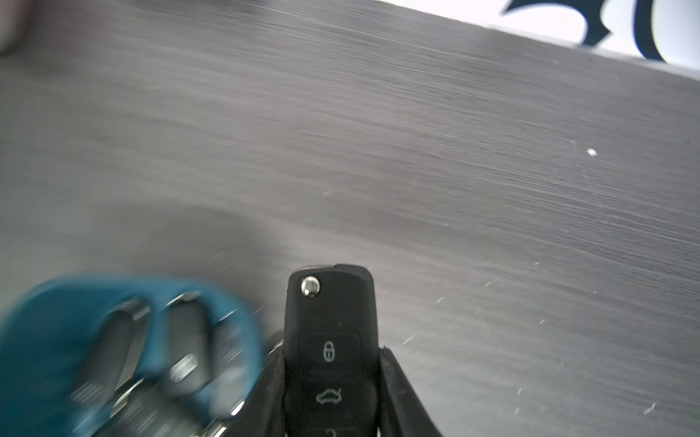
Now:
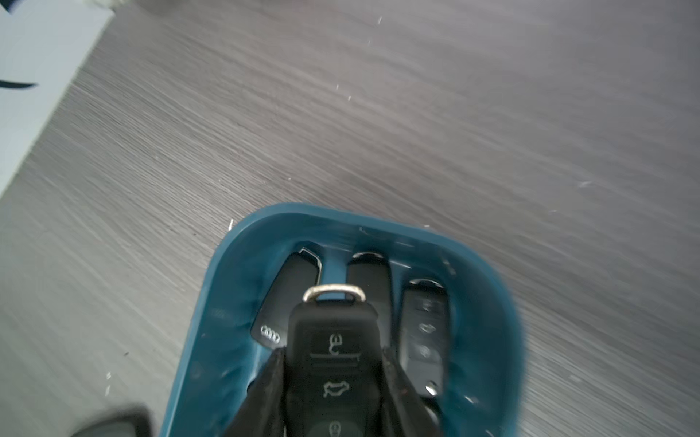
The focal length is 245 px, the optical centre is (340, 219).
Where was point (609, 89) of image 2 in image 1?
[338, 121]
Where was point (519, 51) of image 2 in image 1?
[275, 102]
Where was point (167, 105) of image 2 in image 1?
out of view
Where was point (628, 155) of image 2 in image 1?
[355, 166]
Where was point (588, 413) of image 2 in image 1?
hidden
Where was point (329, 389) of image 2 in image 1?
moved
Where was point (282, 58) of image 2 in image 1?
[76, 134]
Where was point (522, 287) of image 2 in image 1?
hidden
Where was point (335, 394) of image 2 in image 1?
moved
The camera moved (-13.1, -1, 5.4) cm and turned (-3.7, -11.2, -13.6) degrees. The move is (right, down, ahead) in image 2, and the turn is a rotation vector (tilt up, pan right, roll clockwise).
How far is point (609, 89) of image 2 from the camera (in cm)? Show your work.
In image 1: (338, 121)
Lens distortion: small, but non-square pixels can throw off triangulation
Depth by eye: about 18.1 cm
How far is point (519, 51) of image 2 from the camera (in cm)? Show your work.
In image 1: (275, 102)
Lens distortion: small, but non-square pixels can throw off triangulation
Depth by eye: about 19.6 cm
